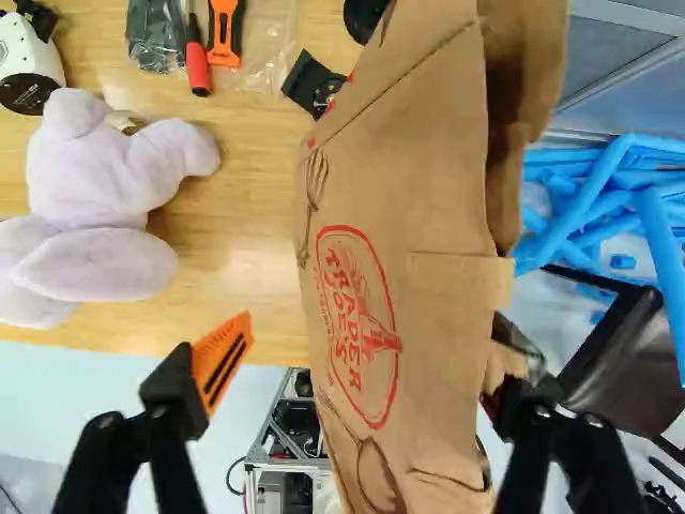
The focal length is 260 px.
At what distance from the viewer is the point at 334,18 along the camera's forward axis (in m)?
0.348

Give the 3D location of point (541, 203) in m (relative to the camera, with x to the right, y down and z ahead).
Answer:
(0.801, -0.262, 1.077)

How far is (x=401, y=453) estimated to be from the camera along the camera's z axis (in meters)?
0.161

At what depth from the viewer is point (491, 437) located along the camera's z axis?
4.179 ft

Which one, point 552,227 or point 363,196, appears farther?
point 552,227

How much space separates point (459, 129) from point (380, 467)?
0.766ft

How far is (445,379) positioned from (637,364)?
1070mm

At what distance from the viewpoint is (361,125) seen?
137 millimetres

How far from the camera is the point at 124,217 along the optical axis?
304 mm

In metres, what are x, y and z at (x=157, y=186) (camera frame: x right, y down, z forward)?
(-0.245, -0.099, 0.315)

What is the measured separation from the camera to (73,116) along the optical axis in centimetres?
25.5

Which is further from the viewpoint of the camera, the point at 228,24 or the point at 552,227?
the point at 552,227

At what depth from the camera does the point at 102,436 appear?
0.091 m

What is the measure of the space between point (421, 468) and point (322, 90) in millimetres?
434

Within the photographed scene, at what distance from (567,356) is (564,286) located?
354 millimetres

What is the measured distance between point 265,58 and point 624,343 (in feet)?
3.748

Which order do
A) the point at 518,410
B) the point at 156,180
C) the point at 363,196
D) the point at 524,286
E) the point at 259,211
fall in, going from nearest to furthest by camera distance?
the point at 518,410
the point at 363,196
the point at 156,180
the point at 259,211
the point at 524,286

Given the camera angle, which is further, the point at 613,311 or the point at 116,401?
the point at 116,401

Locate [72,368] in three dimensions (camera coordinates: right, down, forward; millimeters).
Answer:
(-1364, 503, 1176)

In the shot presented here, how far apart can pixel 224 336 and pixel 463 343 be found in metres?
0.127

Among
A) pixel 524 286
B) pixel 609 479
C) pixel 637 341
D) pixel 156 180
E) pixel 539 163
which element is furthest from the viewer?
pixel 524 286

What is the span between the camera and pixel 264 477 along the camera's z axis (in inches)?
28.90

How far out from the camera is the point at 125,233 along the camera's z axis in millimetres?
295
